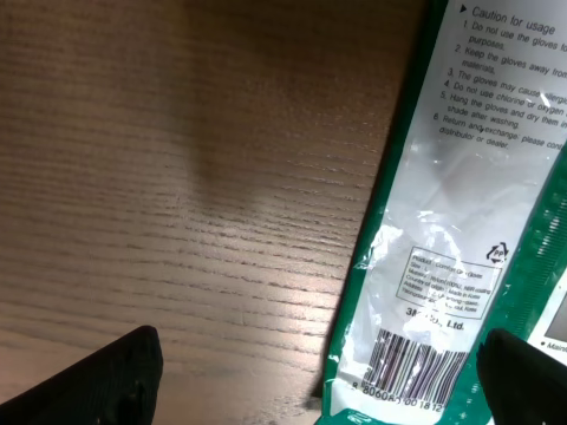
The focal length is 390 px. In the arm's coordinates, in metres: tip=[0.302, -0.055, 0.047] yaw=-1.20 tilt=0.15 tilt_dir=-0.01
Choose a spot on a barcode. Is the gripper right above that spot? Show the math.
Barcode: at (414, 372)
Going straight down, the gripper lands at: (307, 257)
Gap right in the picture ~ 0.041 m
Gap up in the picture ~ -0.045 m
Picture right, in the arm's axes = (cos(yaw), sin(yaw)) = (cos(-1.20), sin(-1.20)) = (0.362, -0.932)
Picture up, in the arm's axes = (-sin(yaw), cos(yaw)) = (0.932, 0.362)
Move = gap right * picture right + gap up * picture up = 0.041 * (0.362, -0.932) + (-0.045) * (0.932, 0.362) = (-0.027, -0.055) m
Target = tip + move = (0.302, -0.055) + (-0.027, -0.055) = (0.275, -0.110) m
Distance to move = sqrt((-0.027)**2 + (-0.055)**2) = 0.061 m
Lined up (within 0.02 m)? 0.061 >= 0.02, so no
